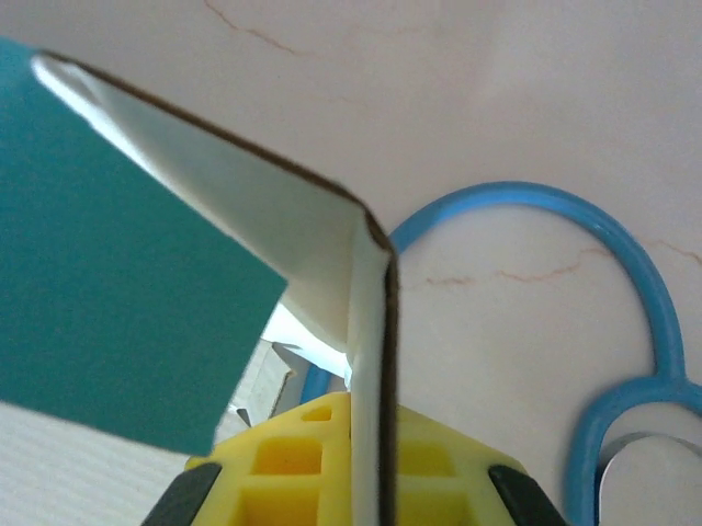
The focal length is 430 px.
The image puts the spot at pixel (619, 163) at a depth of 7.1 in.
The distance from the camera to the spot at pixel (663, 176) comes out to 7.0 in.
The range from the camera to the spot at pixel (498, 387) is 6.2 in.
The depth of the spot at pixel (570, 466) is 5.9 in.
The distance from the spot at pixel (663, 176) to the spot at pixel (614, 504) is 5.1 in.
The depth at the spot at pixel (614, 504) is 5.9 in.
